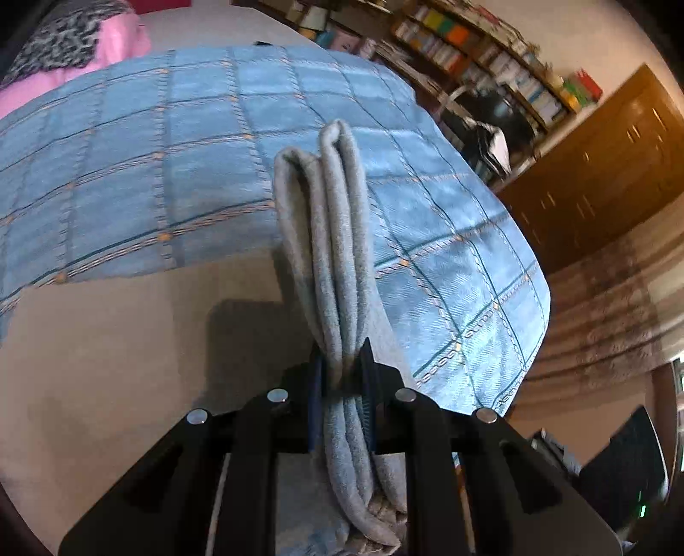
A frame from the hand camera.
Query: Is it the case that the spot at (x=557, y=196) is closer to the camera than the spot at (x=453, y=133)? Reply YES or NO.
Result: NO
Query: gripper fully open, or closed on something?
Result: Closed on something
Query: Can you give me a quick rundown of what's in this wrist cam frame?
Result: A black two-fingered gripper is holding a bunched-up piece of grey fabric above a bed. The bed has a blue denim-look cover, with a plain greyish-brown cloth lying on part of it. Bookshelves, a brown wooden cabinet and a curtain are in the background.
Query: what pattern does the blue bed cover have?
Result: Denim-look patchwork with stitched grid lines
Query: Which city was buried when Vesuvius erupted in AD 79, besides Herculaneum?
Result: Pompeii was buried in the AD 79 eruption of Vesuvius.
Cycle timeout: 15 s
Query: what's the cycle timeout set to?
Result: 15 s
